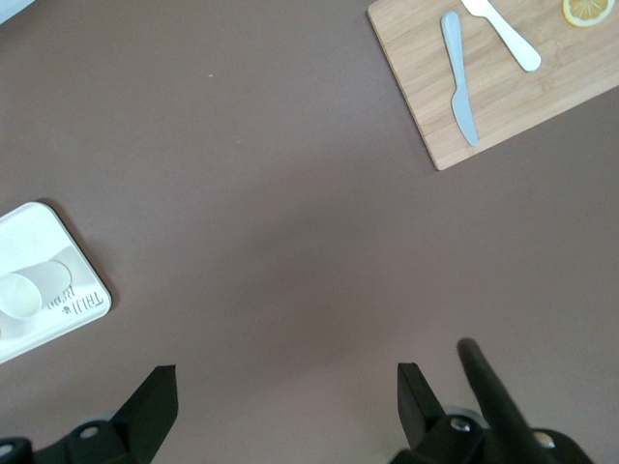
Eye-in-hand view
What is the depth value of the point at (123, 367)?
68.6 cm
Give the 3D distance separating the point at (325, 238) and the point at (549, 248).
34.1 cm
Can you tell how far the point at (325, 238) is from the camera?
58.5 cm
